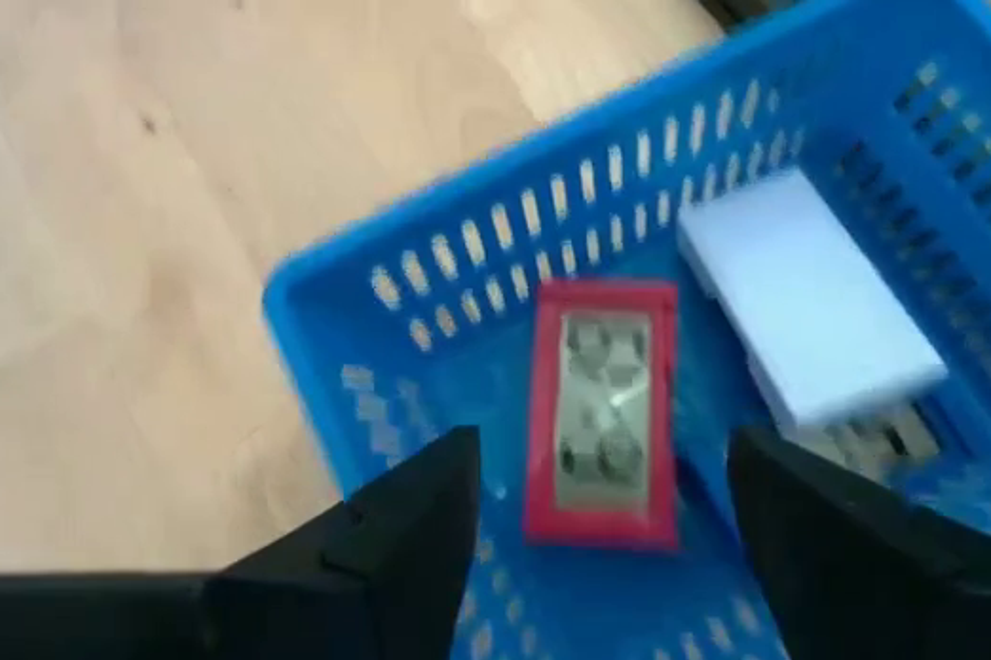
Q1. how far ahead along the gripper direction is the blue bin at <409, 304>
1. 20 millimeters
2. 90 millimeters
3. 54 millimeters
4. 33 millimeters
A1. 4

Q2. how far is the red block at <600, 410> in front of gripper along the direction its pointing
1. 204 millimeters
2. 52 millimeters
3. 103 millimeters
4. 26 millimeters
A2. 4

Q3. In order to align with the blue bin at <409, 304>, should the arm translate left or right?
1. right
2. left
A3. 2

